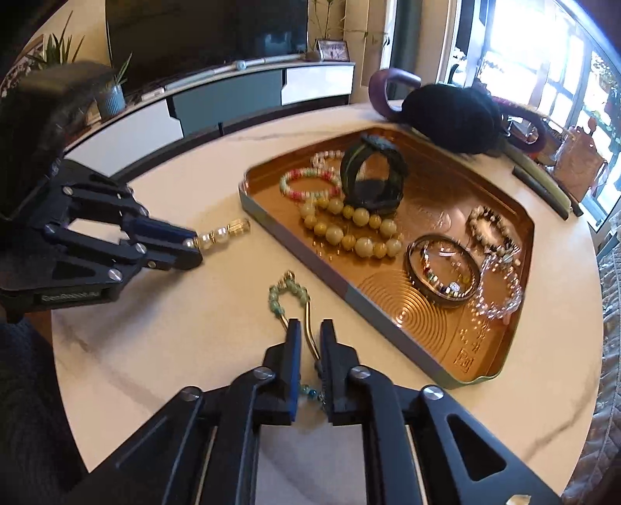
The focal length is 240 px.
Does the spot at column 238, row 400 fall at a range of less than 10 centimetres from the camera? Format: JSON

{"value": true}

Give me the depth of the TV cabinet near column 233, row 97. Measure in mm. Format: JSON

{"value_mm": 903}

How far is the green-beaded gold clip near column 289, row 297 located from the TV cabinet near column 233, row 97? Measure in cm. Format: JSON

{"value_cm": 116.8}

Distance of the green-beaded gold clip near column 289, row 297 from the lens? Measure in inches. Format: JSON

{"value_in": 5.9}

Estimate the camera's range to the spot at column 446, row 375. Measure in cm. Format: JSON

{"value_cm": 10.6}

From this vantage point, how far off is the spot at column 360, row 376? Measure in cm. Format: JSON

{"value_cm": 7.6}

